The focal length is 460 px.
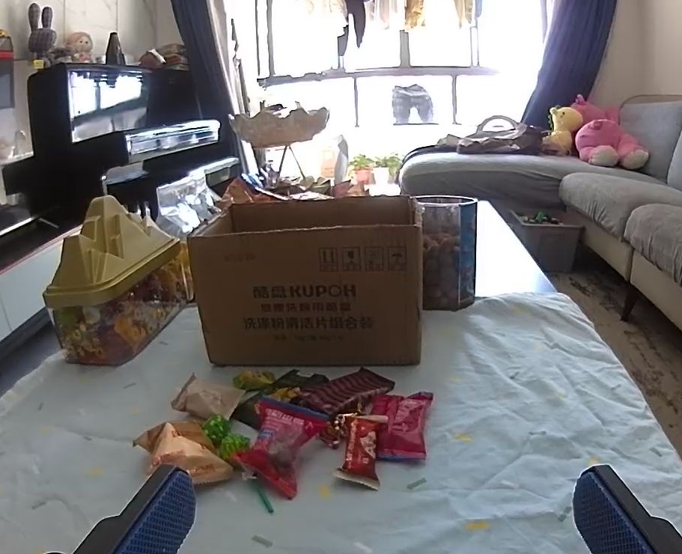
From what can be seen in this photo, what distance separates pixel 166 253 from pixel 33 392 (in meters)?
0.27

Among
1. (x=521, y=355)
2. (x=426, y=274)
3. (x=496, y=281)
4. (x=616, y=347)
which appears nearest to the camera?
(x=521, y=355)

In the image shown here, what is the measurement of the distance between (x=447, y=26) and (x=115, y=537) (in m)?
3.93

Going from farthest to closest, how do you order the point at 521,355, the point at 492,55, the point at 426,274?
the point at 492,55 > the point at 426,274 > the point at 521,355

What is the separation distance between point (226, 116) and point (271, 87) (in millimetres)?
1727

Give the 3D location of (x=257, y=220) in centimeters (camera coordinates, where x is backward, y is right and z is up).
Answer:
(-58.2, -10.6, 7.3)

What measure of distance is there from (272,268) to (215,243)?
64 mm

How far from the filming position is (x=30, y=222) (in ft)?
5.49

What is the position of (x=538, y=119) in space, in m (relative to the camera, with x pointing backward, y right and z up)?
(-2.649, 1.233, 1.043)

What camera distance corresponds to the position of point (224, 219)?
22.07 inches

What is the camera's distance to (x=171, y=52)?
2.64m

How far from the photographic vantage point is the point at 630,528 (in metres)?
0.07

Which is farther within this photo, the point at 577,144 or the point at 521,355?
the point at 577,144

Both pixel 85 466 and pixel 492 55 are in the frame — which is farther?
pixel 492 55

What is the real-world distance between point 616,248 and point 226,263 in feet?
4.73

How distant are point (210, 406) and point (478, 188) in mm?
1888

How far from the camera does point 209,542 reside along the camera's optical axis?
0.27 meters

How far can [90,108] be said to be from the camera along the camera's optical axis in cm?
183.9

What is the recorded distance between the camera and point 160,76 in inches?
98.93

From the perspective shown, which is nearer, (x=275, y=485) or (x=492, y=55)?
(x=275, y=485)

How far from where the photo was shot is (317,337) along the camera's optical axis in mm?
470

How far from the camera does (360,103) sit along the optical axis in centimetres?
429.9

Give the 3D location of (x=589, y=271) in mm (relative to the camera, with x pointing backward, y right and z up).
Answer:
(-1801, 1073, 46)
